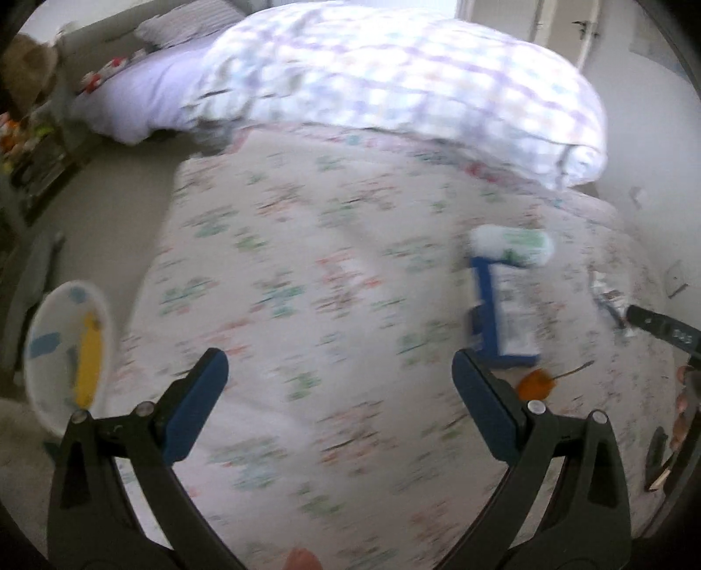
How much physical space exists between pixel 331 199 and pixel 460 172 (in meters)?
0.17

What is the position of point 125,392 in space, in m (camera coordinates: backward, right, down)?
(-0.154, -0.178, 0.096)

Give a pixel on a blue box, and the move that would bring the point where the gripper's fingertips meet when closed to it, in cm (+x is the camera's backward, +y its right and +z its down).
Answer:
(504, 322), offset (-4.7, 12.7, 0.1)

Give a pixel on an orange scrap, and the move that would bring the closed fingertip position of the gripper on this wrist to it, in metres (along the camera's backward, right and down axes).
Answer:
(537, 382), offset (-0.030, 0.159, 0.051)

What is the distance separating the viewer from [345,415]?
0.541ft

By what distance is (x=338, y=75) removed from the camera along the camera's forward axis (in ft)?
0.91

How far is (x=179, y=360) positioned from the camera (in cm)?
17.6

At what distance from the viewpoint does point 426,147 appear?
1.007 feet

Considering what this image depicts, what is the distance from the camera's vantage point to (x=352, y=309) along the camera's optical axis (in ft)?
0.68

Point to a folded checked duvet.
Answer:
(394, 75)

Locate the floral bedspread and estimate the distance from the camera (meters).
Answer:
(307, 272), 0.221 meters

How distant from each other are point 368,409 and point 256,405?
0.252 ft

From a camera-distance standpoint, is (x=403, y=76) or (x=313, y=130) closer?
(x=403, y=76)

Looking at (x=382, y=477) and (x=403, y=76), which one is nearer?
(x=382, y=477)

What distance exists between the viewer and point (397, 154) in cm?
30.6

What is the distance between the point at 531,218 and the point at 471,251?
14.1 cm

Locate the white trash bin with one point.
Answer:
(66, 351)

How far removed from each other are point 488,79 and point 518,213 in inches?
6.71

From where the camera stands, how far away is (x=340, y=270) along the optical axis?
0.22 meters

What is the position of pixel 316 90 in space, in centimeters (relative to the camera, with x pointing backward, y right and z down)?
(-28.8, -3.0, -23.8)

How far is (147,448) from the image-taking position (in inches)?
1.79

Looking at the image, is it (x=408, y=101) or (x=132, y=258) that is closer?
(x=408, y=101)
